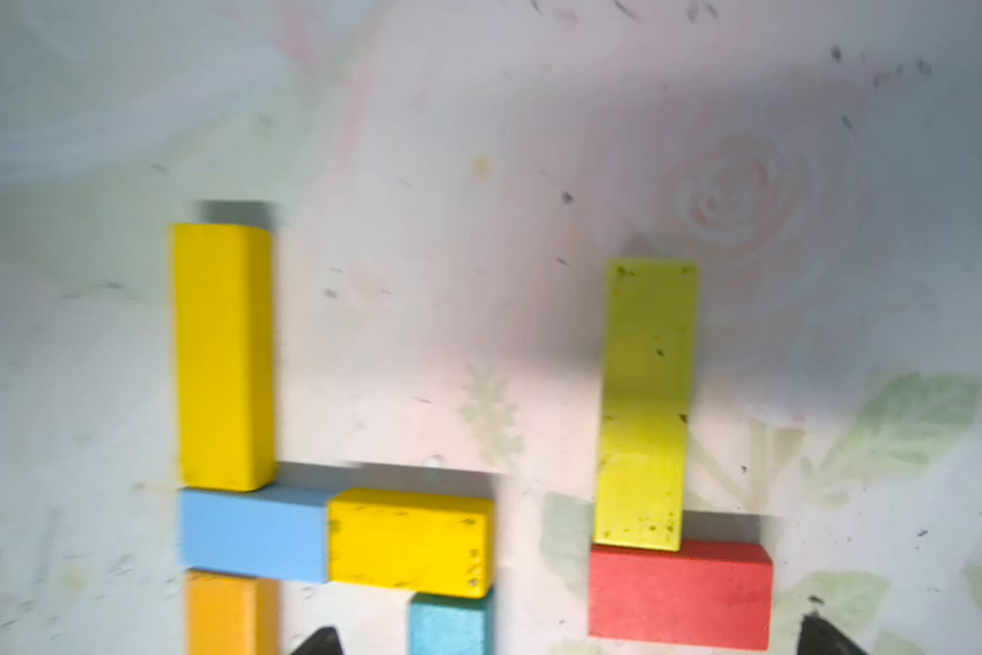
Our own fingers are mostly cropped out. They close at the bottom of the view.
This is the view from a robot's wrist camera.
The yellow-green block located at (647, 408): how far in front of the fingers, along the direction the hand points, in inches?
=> Around 2.6 in
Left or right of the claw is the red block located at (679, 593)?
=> Right
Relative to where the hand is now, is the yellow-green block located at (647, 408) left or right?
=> Right
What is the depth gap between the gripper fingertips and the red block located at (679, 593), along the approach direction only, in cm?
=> Around 4.5 cm
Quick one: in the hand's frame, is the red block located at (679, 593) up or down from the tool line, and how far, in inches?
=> Down by 1.7 in
